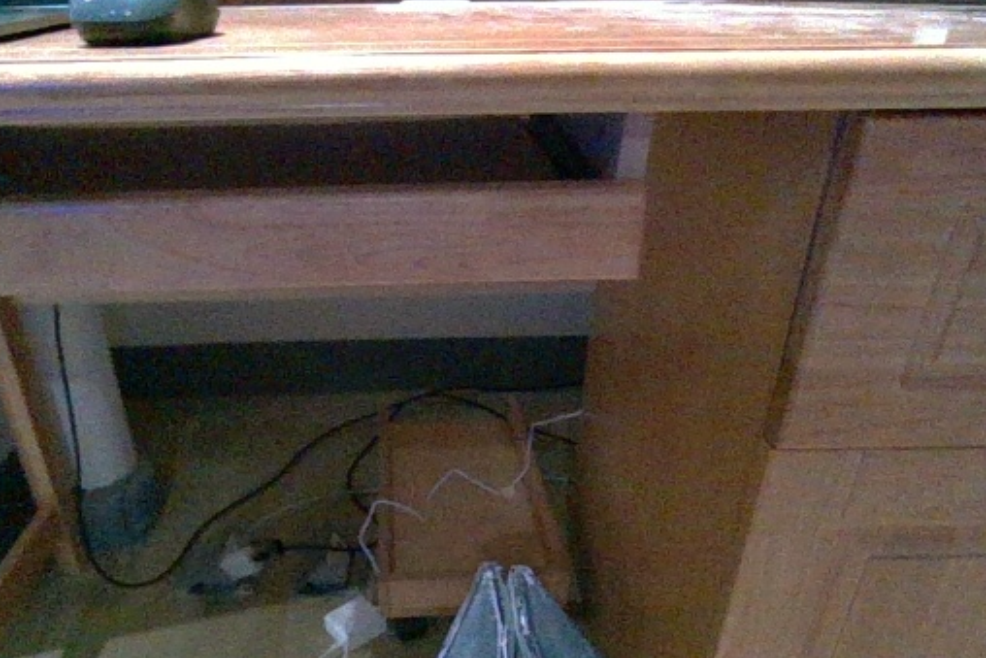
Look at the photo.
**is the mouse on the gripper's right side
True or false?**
False.

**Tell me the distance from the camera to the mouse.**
Roughly 0.392 m.

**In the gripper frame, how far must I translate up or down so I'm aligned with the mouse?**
Up by 0.059 m.

